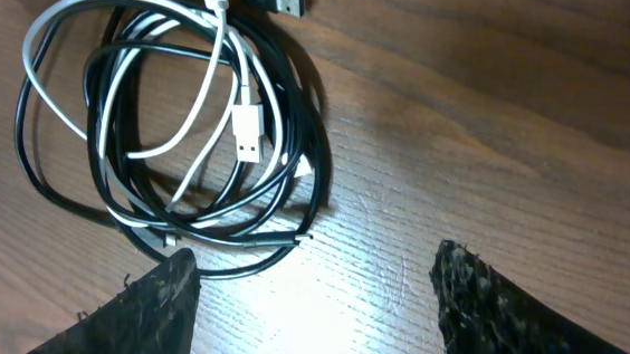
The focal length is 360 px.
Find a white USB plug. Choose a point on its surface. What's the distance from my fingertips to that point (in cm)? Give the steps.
Where the fingertips would meet: at (307, 284), depth ≈ 9.5 cm
White USB plug: at (248, 120), depth ≈ 16.0 cm
Ahead = object depth − fingertip depth = 16.0 − 9.5 = 6.5 cm
Right of the fingertips ≈ -2.6 cm
Down from the fingertips ≈ -4.9 cm
Distance = √(ahead² + right² + down²) = √(6.5² + (-2.6)² + (-4.9)²) = 8.5 cm
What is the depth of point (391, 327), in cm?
17.1
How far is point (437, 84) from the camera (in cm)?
15.5
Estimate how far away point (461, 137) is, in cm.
15.4
